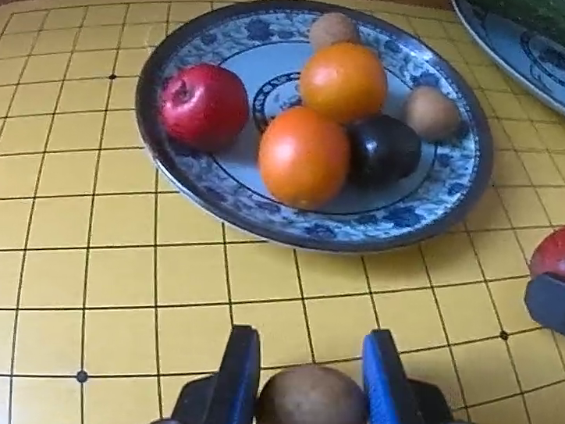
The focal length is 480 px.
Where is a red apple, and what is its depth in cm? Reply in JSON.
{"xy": [204, 108], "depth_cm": 15.6}
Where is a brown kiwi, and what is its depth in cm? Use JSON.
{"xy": [311, 416], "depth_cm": 10.2}
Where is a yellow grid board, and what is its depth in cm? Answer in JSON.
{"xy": [93, 248], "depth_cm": 15.0}
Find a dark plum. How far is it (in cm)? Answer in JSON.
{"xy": [385, 152], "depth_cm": 16.3}
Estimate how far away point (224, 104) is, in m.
0.159
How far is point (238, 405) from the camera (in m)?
0.088
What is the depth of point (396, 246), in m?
0.153
